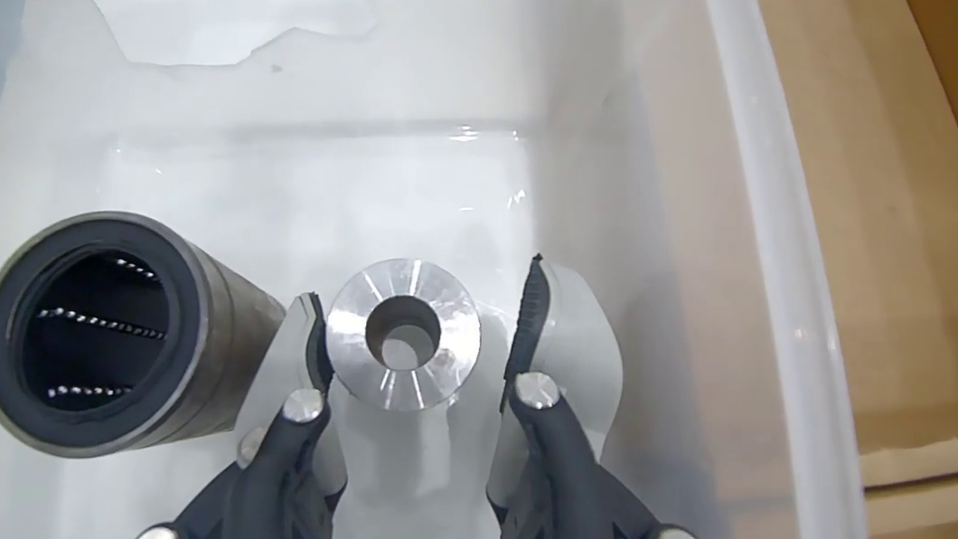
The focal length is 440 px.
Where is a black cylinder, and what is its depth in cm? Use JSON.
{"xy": [113, 337], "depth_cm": 11.2}
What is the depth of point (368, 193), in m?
0.172
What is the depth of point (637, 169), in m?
0.102
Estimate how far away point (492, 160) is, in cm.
17.5
